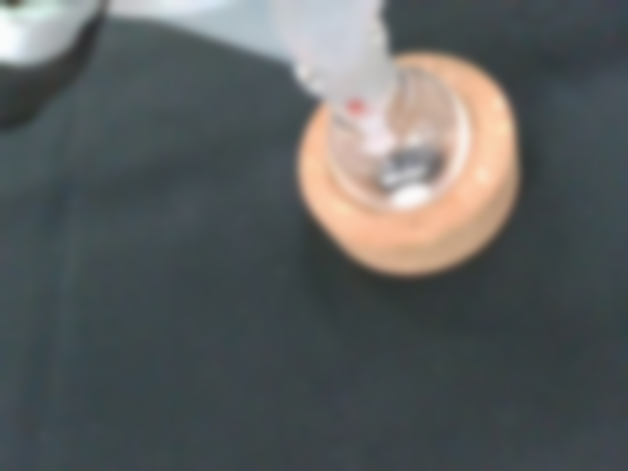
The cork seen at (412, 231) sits 20 cm from the camera.
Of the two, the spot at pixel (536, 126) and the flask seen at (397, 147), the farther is the spot at pixel (536, 126).
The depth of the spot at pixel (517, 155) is 23 cm.
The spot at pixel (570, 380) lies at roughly 19 cm from the camera.
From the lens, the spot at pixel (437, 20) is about 26 cm away.
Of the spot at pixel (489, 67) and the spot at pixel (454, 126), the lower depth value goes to the spot at pixel (454, 126).
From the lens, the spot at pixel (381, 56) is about 16 cm away.
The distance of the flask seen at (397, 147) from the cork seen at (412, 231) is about 3 cm.
